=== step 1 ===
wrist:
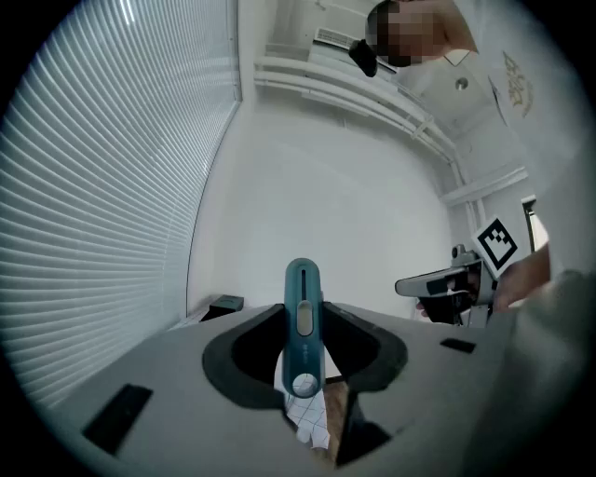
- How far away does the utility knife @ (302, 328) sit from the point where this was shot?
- about 102 millimeters
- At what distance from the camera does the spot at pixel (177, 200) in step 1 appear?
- about 515 millimeters
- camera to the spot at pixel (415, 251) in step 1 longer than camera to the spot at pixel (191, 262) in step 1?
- yes
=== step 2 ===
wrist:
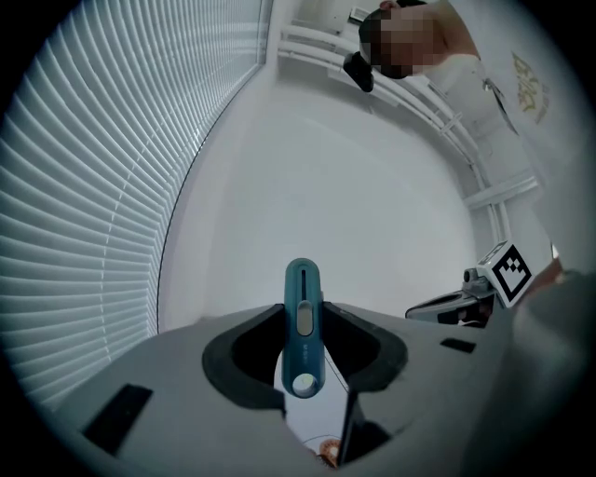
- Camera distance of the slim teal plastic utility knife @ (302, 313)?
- about 97 millimeters
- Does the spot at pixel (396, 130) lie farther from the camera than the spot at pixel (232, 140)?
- yes
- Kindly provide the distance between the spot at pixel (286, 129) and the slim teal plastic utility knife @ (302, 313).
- about 1099 millimeters
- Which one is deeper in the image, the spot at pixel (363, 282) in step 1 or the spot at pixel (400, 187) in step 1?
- the spot at pixel (400, 187) in step 1
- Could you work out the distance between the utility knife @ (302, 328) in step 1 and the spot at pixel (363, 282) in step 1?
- about 1136 millimeters
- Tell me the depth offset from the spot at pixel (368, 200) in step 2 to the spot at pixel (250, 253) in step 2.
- about -198 millimeters
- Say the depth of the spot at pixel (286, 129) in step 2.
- about 832 millimeters
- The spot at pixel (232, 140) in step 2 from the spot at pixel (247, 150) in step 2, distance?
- about 139 millimeters
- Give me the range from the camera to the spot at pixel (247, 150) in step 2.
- about 737 millimeters
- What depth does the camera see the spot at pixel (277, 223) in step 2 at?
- about 675 millimeters
